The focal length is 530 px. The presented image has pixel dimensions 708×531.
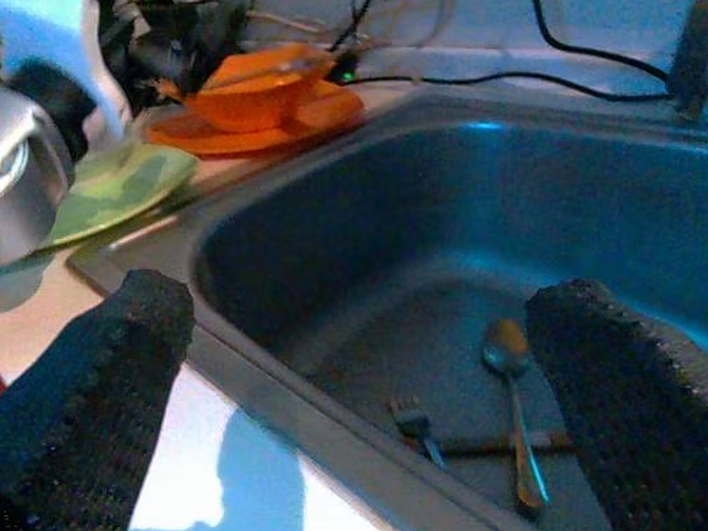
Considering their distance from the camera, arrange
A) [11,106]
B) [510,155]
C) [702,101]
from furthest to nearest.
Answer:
[510,155]
[702,101]
[11,106]

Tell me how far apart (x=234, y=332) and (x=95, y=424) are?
21.1cm

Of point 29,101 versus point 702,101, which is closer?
point 29,101

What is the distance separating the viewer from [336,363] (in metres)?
0.488

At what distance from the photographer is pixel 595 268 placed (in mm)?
489

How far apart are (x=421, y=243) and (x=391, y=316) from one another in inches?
3.35

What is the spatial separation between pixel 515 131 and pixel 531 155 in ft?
0.086

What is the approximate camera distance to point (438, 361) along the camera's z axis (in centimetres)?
48.6

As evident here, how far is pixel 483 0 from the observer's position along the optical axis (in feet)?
1.805

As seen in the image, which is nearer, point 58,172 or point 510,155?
point 58,172

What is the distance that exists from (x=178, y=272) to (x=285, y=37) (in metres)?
0.562

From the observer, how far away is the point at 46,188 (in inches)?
10.24

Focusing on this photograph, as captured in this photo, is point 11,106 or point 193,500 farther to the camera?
point 11,106

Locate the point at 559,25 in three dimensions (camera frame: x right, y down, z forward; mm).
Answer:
(198, -232, 507)

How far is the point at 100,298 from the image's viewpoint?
0.312 m

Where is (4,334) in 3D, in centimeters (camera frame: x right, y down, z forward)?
(-19.9, 4.0, 29.0)

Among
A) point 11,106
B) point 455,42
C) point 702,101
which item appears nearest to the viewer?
point 11,106

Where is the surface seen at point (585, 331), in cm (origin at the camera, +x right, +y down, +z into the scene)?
(3.7, 1.1, 8.7)

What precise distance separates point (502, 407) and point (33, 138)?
0.382m

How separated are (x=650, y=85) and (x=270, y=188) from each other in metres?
0.350

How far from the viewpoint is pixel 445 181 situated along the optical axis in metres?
0.530

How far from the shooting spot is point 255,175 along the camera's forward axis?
0.451 m

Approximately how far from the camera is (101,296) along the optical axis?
12.33 inches
